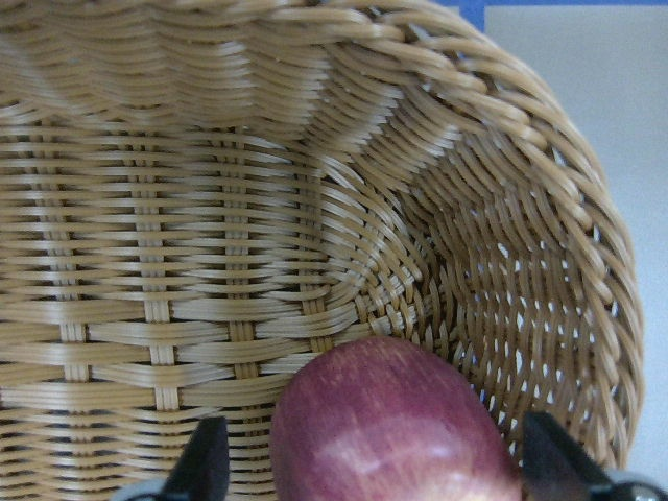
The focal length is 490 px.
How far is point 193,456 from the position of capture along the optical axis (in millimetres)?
121

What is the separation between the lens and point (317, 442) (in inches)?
5.65

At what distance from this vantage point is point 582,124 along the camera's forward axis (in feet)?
0.70

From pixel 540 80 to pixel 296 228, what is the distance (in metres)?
0.10

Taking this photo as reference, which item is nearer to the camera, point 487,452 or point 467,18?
point 487,452

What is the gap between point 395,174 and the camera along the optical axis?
0.18 m

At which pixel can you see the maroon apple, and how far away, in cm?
(391,428), 13.7 cm

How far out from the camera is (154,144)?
17.4cm

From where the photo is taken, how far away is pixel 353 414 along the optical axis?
14.3cm

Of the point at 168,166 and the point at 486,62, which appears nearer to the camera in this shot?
the point at 486,62

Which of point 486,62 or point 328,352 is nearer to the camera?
point 486,62

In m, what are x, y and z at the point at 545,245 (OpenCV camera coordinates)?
(0.066, -0.001, 0.152)

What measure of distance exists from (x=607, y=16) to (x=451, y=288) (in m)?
0.13

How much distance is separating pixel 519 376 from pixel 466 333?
1.09 inches

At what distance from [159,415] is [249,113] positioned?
119 mm

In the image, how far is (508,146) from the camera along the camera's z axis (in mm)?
135

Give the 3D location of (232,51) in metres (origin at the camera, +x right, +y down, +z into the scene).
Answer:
(-0.029, -0.055, 0.134)

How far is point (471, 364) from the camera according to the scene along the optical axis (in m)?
0.20
